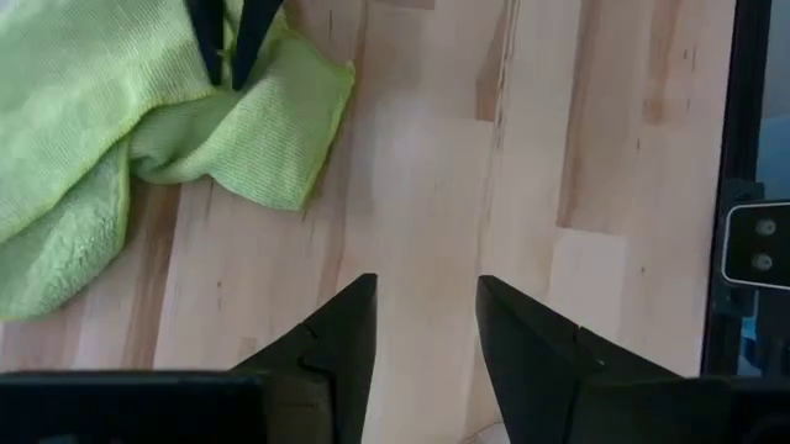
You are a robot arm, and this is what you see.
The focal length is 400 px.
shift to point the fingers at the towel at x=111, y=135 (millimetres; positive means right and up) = -169, +28
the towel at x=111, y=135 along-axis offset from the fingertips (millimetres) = 126
